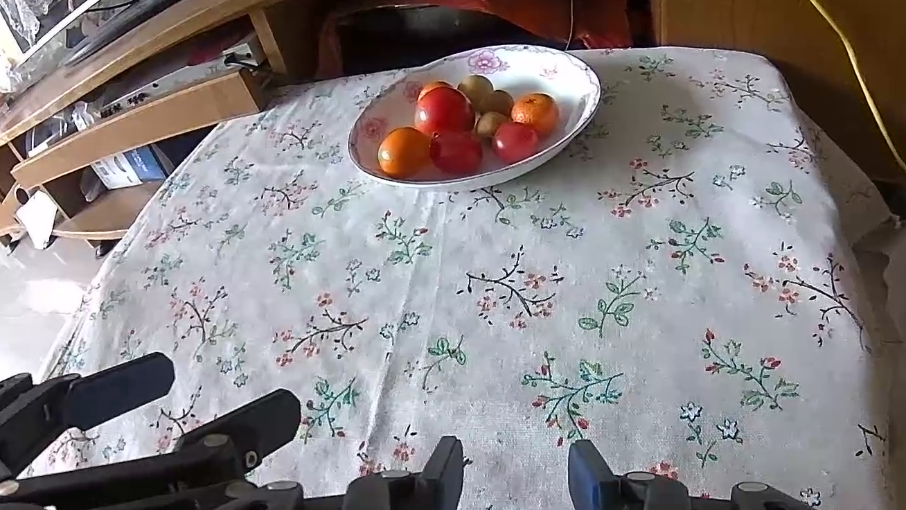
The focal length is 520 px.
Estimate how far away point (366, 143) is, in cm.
34.7
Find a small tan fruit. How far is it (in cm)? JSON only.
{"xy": [486, 126], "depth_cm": 32.4}
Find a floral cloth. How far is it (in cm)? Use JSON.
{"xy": [659, 298], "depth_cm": 25.4}
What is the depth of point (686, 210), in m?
0.282
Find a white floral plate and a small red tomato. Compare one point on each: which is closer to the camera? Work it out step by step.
White floral plate: pixel (521, 70), depth ≈ 37.8 cm
Small red tomato: pixel (456, 154), depth ≈ 31.4 cm
Compare the depths: 31.4 < 37.8
Closer: small red tomato
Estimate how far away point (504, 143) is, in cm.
31.2
